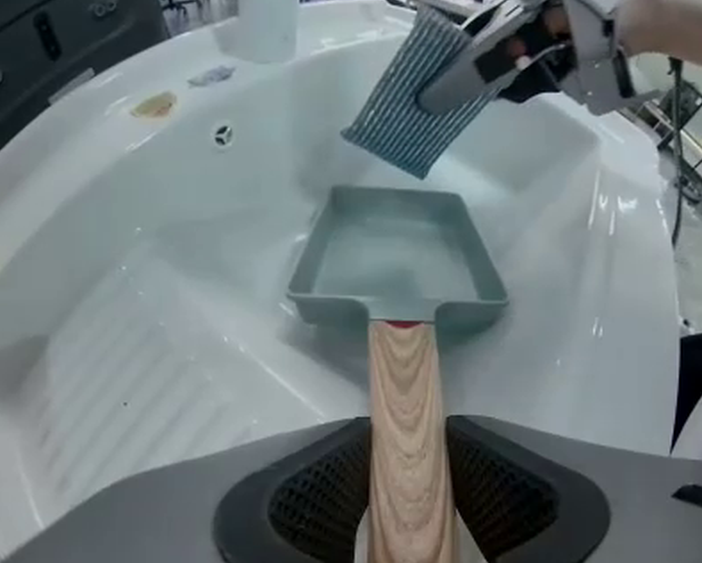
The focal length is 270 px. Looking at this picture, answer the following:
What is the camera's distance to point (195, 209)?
22.8cm

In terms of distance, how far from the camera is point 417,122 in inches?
7.83

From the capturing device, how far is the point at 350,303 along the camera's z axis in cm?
17.9

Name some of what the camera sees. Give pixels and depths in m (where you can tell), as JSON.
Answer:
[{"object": "white sink", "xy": [93, 278]}, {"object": "pan", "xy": [398, 261], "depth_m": 0.276}]

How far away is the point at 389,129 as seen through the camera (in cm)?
20.7

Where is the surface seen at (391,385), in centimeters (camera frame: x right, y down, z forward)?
(1.8, 5.0, 12.4)

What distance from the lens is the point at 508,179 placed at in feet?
1.035

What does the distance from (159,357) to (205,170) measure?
156mm

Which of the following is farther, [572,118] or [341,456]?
[572,118]

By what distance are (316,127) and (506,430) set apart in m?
0.319

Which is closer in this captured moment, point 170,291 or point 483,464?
point 483,464

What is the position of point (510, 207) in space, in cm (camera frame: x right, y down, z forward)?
(21.0, -10.2, 31.5)

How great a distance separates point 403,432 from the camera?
10.5 centimetres

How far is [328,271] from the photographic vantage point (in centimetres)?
26.5

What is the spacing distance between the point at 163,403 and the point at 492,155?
0.418 metres

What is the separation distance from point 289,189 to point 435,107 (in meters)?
0.186

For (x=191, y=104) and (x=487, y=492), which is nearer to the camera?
(x=487, y=492)

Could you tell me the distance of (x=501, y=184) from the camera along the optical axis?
326 mm
